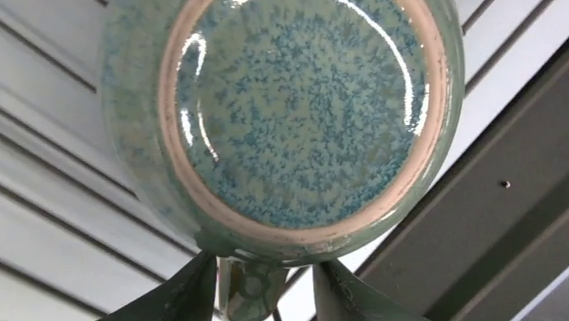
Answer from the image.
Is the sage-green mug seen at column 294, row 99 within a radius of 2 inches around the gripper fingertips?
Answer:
No.
